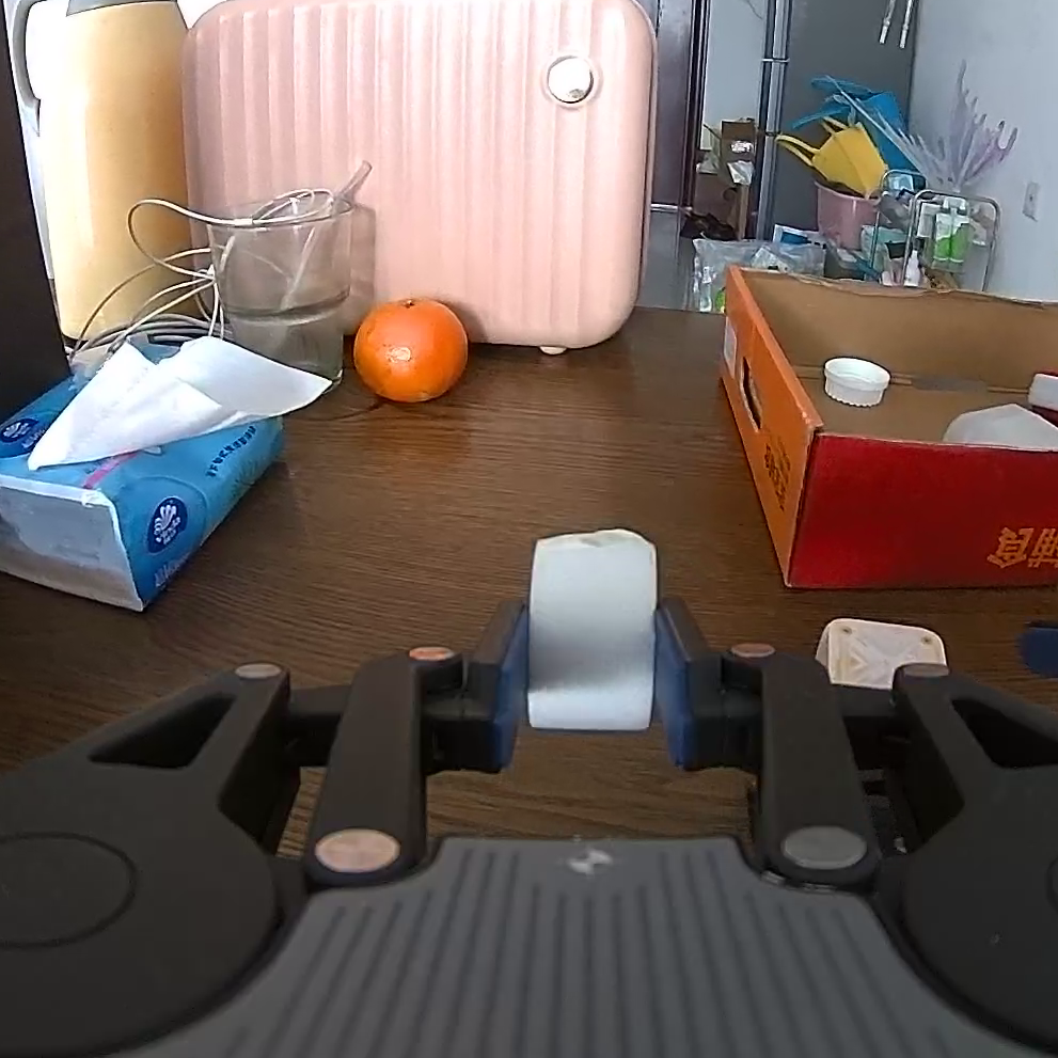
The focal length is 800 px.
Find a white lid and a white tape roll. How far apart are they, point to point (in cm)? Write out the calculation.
White lid: pixel (850, 378), depth ≈ 47.0 cm
White tape roll: pixel (595, 585), depth ≈ 14.2 cm
Gap in the image plane ≈ 16.6 cm
Depth gap = 47.0 − 14.2 = 32.8 cm
Distance = √(gap in the image plane² + depth gap²) = √(16.6² + 32.8²) = 36.8 cm
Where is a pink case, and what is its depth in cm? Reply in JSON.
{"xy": [500, 200], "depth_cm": 45.7}
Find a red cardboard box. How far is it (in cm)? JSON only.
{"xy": [867, 503], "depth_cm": 28.5}
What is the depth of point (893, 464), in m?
0.28
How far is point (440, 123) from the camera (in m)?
0.44
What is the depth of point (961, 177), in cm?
214.5
